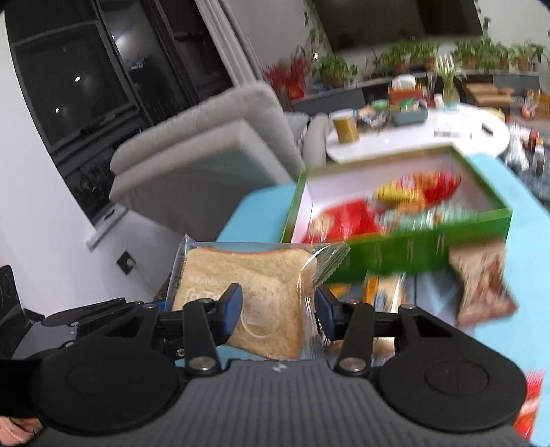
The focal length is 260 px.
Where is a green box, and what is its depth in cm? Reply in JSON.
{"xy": [325, 186], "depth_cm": 44.2}
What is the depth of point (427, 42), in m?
1.552
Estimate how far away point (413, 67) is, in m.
1.711
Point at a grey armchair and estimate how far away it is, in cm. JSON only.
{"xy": [186, 173], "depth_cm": 57.5}
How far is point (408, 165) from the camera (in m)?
0.380
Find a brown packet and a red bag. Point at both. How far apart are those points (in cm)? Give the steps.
Brown packet: pixel (487, 300), depth ~ 18.7 cm
Red bag: pixel (346, 221), depth ~ 30.1 cm
Difference in the image plane ~ 15.5 cm
Depth difference = 30.1 - 18.7 = 11.4 cm
Straight-line distance = sqrt(difference in the image plane**2 + depth difference**2) = sqrt(15.5**2 + 11.4**2) = 19.2 cm
